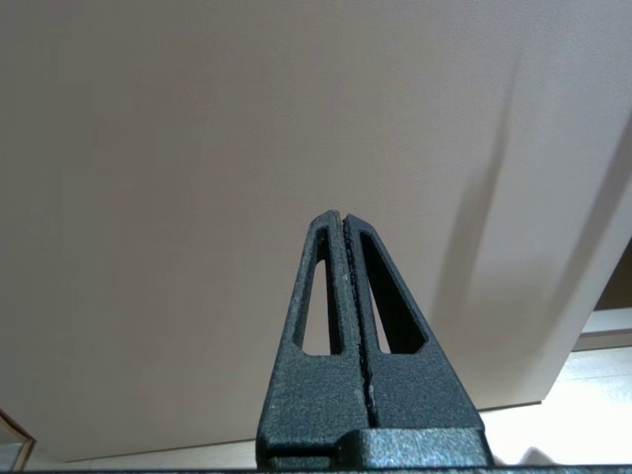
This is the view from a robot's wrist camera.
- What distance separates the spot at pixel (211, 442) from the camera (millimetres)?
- 776 millimetres.
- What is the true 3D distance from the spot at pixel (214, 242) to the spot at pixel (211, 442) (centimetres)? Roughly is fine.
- 47 centimetres.
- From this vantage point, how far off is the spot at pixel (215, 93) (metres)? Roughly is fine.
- 0.39 metres.
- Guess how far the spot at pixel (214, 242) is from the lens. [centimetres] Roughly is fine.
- 49 centimetres.
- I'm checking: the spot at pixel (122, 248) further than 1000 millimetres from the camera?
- No.
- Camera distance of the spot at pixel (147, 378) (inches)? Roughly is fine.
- 25 inches.
